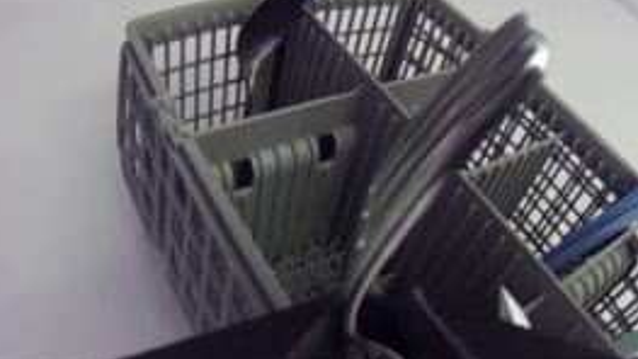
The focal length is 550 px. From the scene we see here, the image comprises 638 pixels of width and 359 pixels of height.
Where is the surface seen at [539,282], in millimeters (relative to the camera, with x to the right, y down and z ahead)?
(71, 34, 168)

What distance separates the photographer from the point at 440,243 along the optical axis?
195 millimetres

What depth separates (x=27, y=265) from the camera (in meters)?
0.249

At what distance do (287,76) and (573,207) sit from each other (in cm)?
13.3

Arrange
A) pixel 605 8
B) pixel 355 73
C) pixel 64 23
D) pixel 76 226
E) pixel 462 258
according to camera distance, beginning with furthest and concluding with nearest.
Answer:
pixel 605 8 > pixel 64 23 > pixel 76 226 > pixel 355 73 > pixel 462 258

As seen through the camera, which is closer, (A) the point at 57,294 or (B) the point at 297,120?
(B) the point at 297,120

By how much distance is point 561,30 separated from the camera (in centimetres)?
52.2

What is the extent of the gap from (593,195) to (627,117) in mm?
293

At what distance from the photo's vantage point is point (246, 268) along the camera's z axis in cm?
15.3

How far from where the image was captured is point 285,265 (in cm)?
26.1

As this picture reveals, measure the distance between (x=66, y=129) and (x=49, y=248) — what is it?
87mm

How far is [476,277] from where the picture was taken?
18.6 centimetres

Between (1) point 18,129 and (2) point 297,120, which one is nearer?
(2) point 297,120

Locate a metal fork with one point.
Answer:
[445, 151]

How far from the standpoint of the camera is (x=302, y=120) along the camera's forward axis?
0.201 meters

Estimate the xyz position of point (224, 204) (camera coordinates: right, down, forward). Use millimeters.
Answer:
(-28, 7, 159)

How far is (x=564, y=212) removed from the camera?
21.5cm

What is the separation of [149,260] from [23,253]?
0.068 metres
